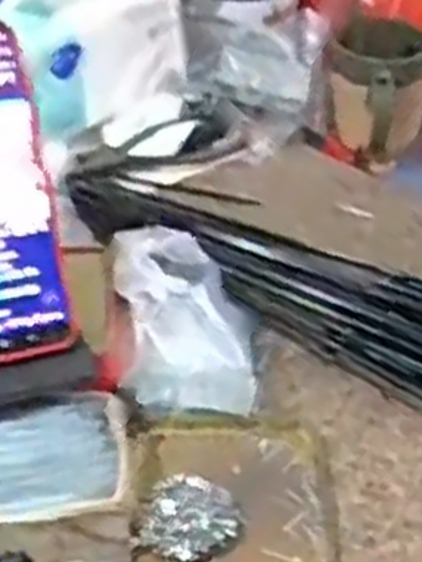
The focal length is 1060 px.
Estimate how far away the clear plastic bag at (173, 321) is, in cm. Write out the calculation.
Opposite edges: (181, 231), (181, 411)
Physical size ~ 10.4 cm
Apparent size = 411 - 231 = 180 px
Depth = focal length * physical size / apparent size = 1060 * 10.4 / 180 = 61.2 cm
